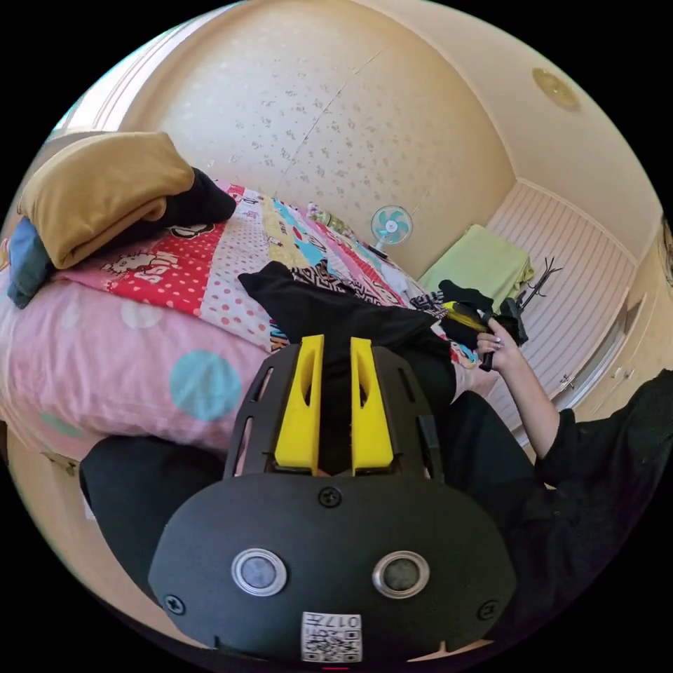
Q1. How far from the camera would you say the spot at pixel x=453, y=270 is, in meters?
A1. 2.158 meters.

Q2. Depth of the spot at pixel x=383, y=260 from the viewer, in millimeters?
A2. It's 1591 millimeters away.

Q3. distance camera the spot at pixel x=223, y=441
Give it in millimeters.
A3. Around 171 millimeters.

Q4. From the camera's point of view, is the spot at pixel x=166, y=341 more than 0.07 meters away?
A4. yes

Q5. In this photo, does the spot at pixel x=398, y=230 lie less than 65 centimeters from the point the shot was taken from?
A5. no

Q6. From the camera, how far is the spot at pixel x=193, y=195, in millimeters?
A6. About 287 millimeters.

